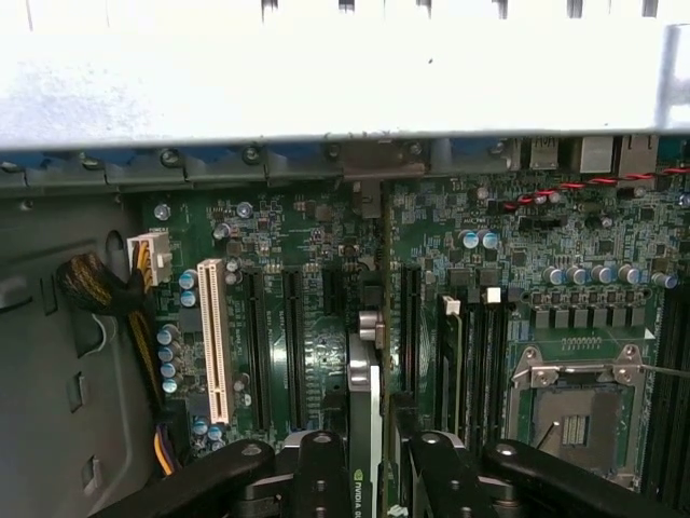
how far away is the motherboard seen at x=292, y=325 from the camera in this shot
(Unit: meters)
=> 0.225
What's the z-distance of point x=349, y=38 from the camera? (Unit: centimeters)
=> 6.3
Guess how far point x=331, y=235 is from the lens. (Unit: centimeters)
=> 21.8
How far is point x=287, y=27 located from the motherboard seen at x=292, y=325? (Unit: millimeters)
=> 177
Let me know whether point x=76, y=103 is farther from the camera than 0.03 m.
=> Yes
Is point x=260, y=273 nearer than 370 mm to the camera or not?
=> Yes
